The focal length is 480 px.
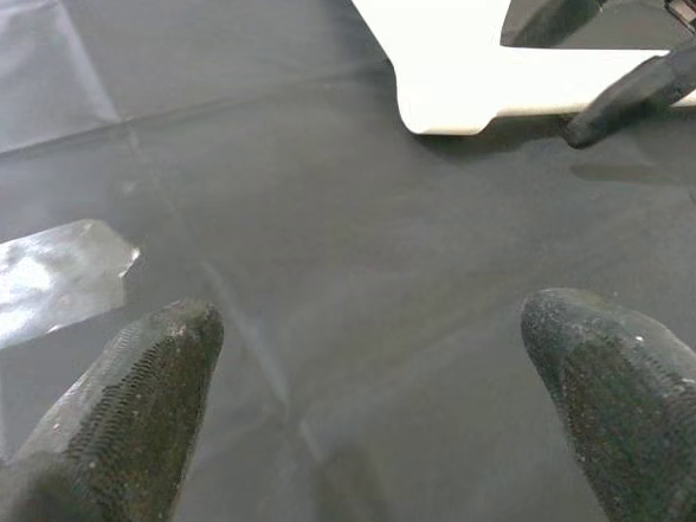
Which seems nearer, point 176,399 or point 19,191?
point 176,399

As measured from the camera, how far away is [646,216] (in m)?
0.26

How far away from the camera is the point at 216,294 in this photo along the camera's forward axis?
0.688 ft

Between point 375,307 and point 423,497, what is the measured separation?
0.08 metres

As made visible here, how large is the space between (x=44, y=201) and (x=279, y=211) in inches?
4.63

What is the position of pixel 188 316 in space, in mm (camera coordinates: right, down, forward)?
(-29, 10, 87)

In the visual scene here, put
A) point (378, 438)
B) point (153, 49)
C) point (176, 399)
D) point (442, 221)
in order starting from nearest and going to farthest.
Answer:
point (176, 399) < point (378, 438) < point (442, 221) < point (153, 49)

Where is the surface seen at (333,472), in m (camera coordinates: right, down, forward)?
(-0.005, 0.073, 0.168)

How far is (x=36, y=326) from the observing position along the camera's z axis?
0.631 ft

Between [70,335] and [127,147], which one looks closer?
[70,335]

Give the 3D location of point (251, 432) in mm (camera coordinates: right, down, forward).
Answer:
(-35, 62, 174)

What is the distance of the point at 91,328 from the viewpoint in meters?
0.19

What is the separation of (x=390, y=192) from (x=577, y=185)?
105 millimetres

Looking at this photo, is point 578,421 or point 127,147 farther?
point 127,147

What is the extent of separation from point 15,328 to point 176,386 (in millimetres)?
155

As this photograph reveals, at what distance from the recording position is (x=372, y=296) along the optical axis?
0.705 ft

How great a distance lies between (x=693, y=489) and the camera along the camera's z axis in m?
0.06

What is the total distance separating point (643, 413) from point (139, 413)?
7.1 centimetres

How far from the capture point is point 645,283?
233 millimetres

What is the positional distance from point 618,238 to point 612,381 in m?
0.20

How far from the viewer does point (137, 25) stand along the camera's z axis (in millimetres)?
359

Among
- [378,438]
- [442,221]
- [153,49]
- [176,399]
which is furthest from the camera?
[153,49]

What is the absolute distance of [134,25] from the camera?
1.177 ft
